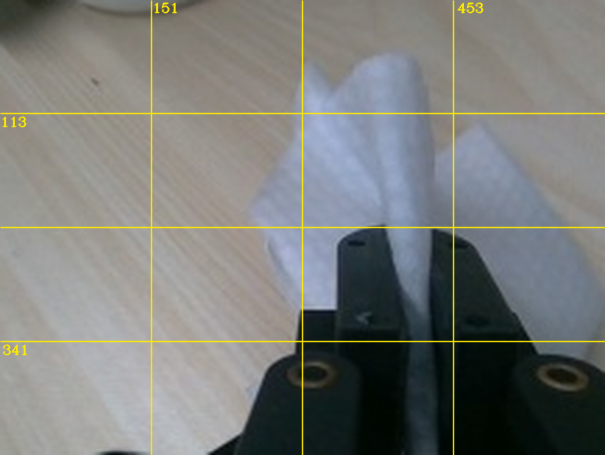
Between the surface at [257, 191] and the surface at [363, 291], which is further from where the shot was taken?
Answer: The surface at [257, 191]
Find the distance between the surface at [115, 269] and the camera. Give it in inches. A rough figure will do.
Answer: 7 in
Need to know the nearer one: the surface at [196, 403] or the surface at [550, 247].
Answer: The surface at [550, 247]
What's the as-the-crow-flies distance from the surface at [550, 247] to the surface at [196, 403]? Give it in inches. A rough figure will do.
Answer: 3 in
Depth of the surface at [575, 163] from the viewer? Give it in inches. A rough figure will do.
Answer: 6 in
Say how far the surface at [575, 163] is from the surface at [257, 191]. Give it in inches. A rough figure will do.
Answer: 3 in
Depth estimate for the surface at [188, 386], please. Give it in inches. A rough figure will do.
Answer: 6 in
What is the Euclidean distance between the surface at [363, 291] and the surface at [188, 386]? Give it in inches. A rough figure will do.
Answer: 3 in
